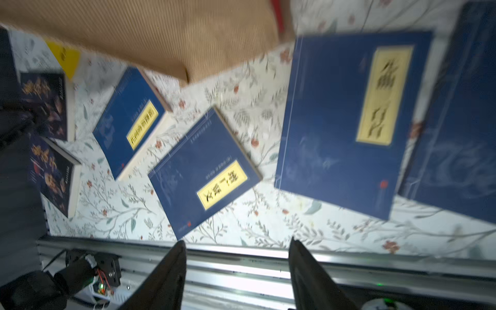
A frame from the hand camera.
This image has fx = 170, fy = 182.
range to the blue book at (205, 172) from gripper tips = 206 millimetres
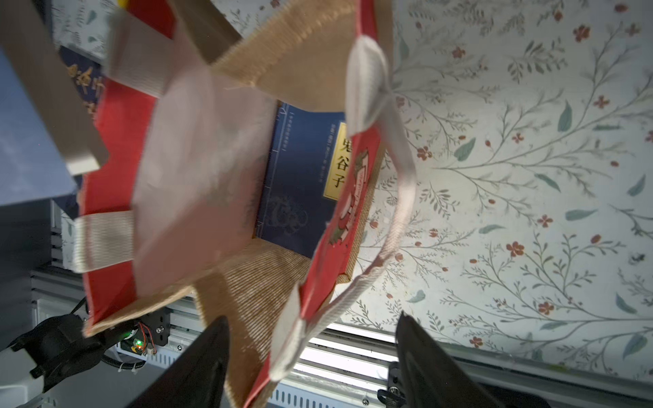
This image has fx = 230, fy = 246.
range to the blue book at (311, 146) from gripper tips = 220 millimetres
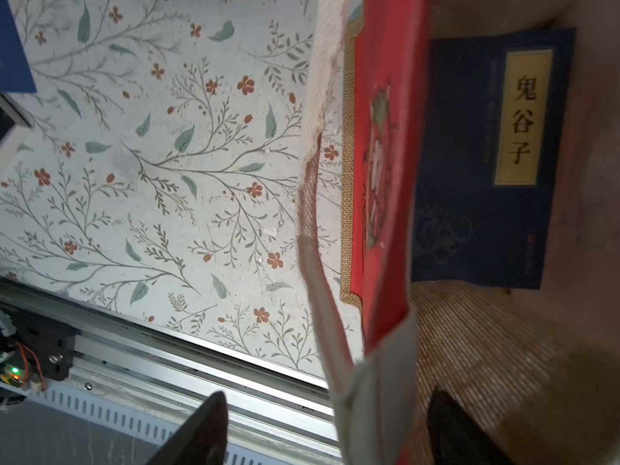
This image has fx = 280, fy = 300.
range to the navy book at (498, 79) from gripper tips = 203 millimetres
